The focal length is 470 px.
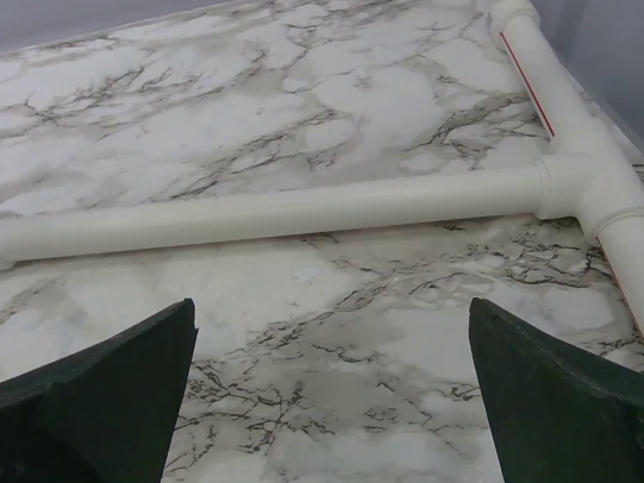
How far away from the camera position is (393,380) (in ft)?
0.694

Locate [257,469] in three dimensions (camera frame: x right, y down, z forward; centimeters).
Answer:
(-2.7, 9.7, 19.6)

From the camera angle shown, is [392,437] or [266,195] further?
[266,195]

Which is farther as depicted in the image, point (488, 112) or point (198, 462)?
point (488, 112)

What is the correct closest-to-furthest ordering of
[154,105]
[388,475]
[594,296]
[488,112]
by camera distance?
[388,475] < [594,296] < [488,112] < [154,105]

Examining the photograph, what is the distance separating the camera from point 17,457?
0.073 m

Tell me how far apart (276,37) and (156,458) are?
367 mm

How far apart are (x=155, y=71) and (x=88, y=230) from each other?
18.8 cm

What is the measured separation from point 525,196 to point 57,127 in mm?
338

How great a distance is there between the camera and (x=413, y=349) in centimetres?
21.9

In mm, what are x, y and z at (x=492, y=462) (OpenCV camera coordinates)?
(70, 91, 185)

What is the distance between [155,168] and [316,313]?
16.2 cm

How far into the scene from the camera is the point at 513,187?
0.806 feet

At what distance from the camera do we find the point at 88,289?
26.6 cm

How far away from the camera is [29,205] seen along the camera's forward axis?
31.6 centimetres

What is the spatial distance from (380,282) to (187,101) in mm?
220

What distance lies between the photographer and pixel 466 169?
0.285 m

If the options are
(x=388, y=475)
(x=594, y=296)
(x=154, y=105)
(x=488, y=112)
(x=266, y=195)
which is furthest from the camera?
(x=154, y=105)

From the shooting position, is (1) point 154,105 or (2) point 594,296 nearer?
(2) point 594,296

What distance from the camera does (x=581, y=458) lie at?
0.073m

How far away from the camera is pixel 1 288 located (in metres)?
0.275

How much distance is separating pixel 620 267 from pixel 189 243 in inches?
8.73

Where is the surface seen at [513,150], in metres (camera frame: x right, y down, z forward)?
(0.121, -0.058, 0.289)
